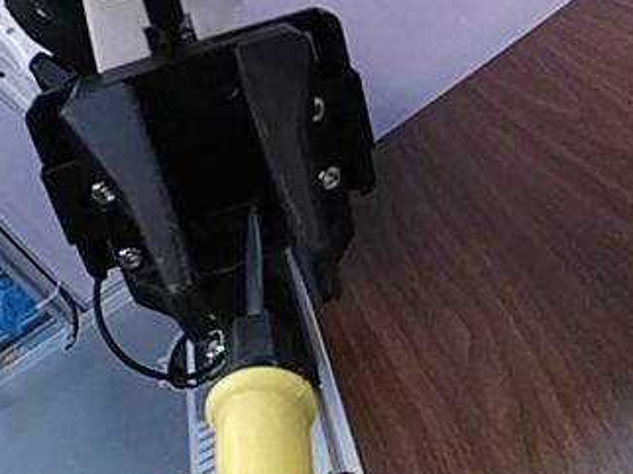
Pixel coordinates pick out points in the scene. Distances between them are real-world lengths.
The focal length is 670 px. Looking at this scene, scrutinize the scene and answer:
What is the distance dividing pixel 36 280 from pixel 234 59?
646 mm

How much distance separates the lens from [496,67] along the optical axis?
636 mm

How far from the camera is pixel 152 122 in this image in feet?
0.598

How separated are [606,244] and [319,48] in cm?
29.0

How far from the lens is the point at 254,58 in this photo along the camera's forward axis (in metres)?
0.167

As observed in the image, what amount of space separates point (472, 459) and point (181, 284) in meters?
0.283

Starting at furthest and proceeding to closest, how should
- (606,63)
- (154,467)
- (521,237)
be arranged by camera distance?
1. (606,63)
2. (154,467)
3. (521,237)

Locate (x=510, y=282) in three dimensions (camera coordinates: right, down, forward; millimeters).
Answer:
(131, 32, 441)

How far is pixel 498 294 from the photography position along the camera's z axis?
0.438 meters

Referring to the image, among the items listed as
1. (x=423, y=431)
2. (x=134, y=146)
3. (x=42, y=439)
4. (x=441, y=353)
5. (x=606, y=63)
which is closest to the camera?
(x=134, y=146)

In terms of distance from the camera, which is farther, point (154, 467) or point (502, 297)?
point (154, 467)

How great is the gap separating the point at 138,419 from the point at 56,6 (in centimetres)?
41.6

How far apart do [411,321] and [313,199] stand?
0.344 metres

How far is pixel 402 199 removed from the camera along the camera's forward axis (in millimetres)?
580

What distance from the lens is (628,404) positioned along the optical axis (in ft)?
1.067

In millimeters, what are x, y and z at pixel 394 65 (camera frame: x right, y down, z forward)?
(84, -181, 694)

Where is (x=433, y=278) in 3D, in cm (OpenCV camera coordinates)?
(8.6, 3.1, 48.6)

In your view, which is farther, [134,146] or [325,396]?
[325,396]

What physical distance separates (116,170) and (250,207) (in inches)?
2.34

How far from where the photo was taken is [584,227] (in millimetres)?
431

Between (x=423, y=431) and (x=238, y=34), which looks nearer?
(x=238, y=34)

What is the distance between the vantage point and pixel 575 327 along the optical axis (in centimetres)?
38.2

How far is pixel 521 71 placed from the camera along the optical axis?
0.606 meters
